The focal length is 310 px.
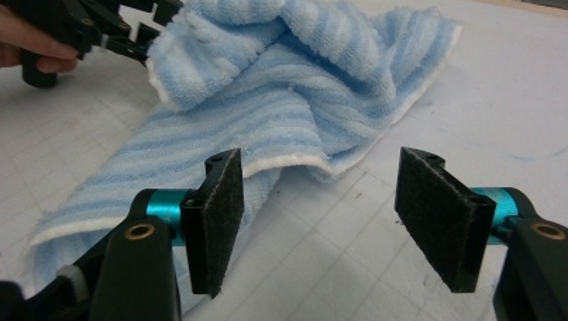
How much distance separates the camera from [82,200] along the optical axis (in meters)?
0.157

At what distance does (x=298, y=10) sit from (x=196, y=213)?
0.459ft

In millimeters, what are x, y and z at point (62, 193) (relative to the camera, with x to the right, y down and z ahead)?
(-135, 20, 188)

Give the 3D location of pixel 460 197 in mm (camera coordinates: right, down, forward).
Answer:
(41, 9, 71)

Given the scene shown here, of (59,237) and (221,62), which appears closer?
(59,237)

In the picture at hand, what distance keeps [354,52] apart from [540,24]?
0.221m

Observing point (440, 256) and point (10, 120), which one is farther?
point (10, 120)

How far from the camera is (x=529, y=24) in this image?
0.269 meters

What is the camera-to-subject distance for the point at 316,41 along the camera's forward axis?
0.172 m

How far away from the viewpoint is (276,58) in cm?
18.7

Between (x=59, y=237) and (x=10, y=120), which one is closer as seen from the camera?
(x=59, y=237)

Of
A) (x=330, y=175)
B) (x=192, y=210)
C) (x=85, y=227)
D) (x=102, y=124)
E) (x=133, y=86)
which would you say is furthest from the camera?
(x=133, y=86)

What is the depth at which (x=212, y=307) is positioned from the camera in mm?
134

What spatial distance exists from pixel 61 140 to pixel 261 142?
0.523ft

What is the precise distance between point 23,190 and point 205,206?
188 millimetres

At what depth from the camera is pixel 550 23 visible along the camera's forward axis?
0.267 metres

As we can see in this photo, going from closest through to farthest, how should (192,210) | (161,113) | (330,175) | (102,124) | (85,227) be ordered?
(192,210), (85,227), (330,175), (161,113), (102,124)

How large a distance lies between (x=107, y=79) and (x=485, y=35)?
33.4 centimetres

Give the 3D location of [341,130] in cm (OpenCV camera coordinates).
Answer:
(3.4, -1.8, 18.1)

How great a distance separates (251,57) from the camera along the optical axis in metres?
0.187

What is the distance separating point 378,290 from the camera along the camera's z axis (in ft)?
0.435

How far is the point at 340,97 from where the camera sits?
179 millimetres

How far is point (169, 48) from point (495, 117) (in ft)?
0.702
